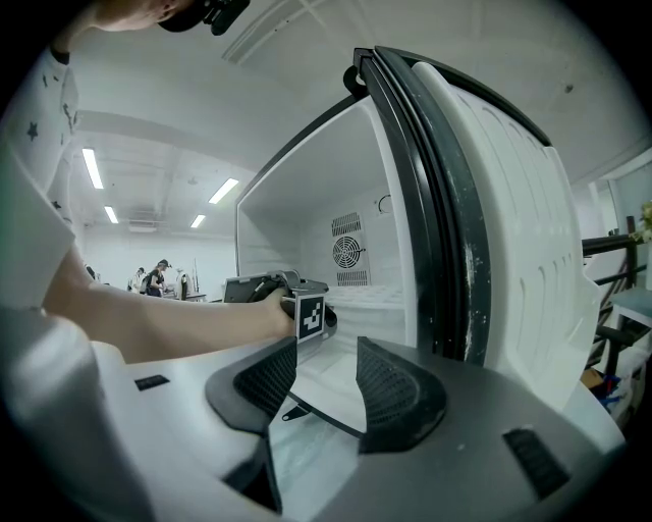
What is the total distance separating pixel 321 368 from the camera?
28.2cm

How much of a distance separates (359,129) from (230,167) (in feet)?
10.936

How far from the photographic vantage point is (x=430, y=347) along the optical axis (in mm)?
68

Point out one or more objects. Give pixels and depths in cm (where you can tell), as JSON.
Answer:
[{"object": "open door", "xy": [489, 225]}, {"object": "fan grille", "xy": [347, 251], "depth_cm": 37.7}]

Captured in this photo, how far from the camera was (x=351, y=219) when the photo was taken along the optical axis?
0.369 meters

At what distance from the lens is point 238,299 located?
19.3 cm

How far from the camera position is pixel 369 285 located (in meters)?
0.345

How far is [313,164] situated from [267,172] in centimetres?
8.8

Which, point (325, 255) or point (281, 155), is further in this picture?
point (325, 255)

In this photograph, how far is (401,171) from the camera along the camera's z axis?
83 millimetres

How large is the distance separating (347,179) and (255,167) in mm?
1615

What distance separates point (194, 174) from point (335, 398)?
12.036 feet

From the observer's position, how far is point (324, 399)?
0.657ft

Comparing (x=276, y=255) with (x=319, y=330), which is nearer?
(x=319, y=330)

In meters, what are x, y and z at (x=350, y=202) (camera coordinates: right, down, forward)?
(0.059, -0.145, 0.359)

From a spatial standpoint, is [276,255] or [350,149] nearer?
[350,149]

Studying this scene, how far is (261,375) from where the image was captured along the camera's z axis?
0.202 ft

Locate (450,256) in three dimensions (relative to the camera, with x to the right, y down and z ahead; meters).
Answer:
(0.060, -0.003, 0.063)
